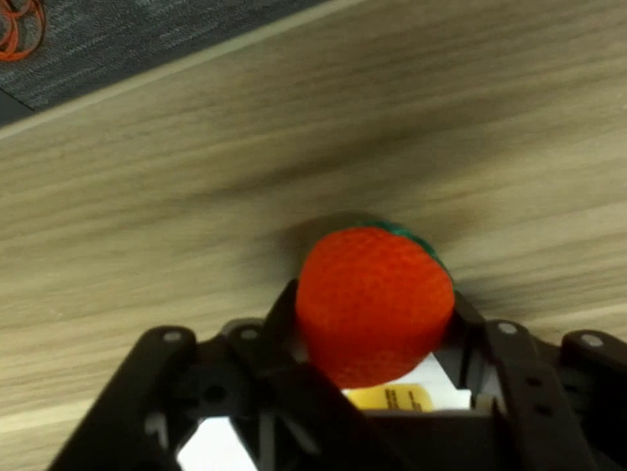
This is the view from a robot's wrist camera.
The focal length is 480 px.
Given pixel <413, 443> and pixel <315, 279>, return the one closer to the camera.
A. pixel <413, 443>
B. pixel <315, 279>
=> A. pixel <413, 443>
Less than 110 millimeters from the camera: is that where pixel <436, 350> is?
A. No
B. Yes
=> A. No
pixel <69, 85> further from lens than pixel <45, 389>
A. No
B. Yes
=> B. Yes
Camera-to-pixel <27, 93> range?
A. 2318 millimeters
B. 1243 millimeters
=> B. 1243 millimeters
